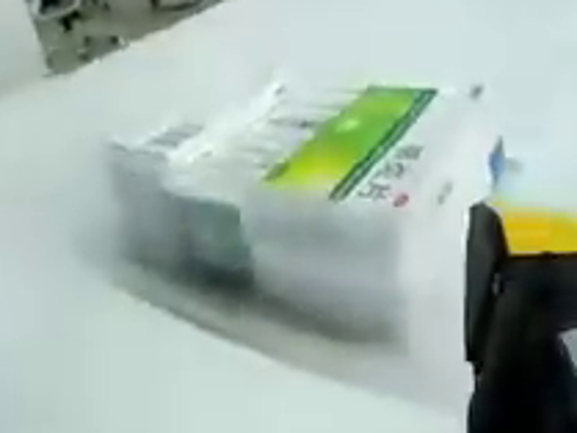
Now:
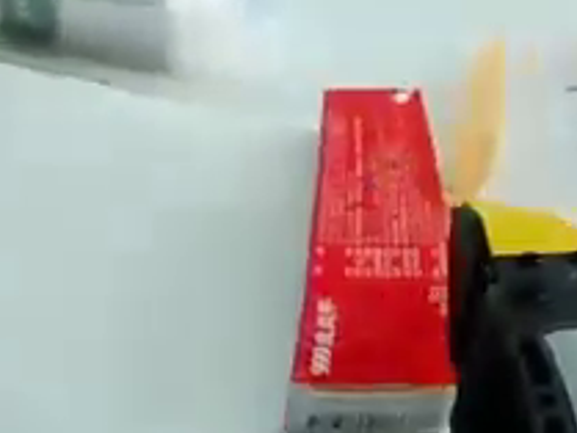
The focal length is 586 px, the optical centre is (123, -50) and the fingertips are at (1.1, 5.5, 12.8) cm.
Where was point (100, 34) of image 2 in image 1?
[309, 293]
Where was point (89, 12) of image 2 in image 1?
[295, 266]
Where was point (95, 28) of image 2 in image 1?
[301, 286]
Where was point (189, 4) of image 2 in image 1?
[422, 269]
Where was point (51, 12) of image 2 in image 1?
[244, 254]
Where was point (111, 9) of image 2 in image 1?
[323, 267]
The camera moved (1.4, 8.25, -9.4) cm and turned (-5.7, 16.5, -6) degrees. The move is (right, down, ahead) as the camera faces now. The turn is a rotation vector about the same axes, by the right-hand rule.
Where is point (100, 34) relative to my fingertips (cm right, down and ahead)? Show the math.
Same point in image 1: (309, 293)
Lens distortion: too large to triangulate
Depth by eye ≈ 33.2 cm
Right of the camera = (x - centre x) · depth / focal length = (100 - 123) · 33.2 / 586 = -1.3 cm
Down from the camera = (y - centre y) · depth / focal length = (34 - (-50)) · 33.2 / 586 = 4.8 cm
Offset = (right, down, depth) - fingertips = (-1.3, 4.8, 33.2) - (1.1, 5.5, 12.8) = (-2.4, -0.7, 20.4) cm
Between the fingers? no
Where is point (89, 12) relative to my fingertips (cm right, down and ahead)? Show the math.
Same point in image 1: (295, 266)
Lens distortion: too large to triangulate
Depth by eye ≈ 33.4 cm
Right of the camera = (x - centre x) · depth / focal length = (89 - 123) · 33.4 / 586 = -1.9 cm
Down from the camera = (y - centre y) · depth / focal length = (12 - (-50)) · 33.4 / 586 = 3.5 cm
Offset = (right, down, depth) - fingertips = (-1.9, 3.5, 33.4) - (1.1, 5.5, 12.8) = (-3.0, -2.0, 20.6) cm
Between the fingers? no
